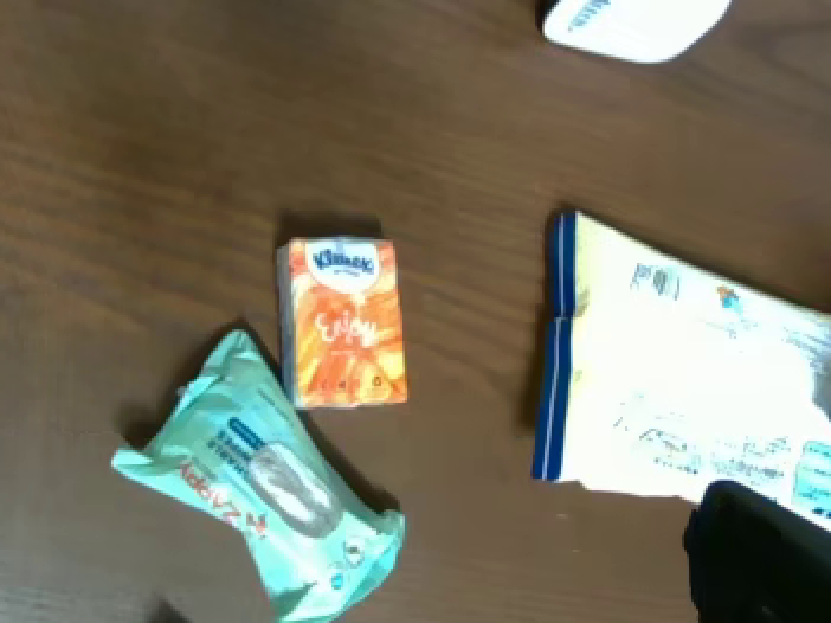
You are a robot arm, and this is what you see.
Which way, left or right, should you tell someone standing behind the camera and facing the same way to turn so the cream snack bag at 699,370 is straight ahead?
Right
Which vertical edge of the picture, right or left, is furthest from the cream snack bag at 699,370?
Left
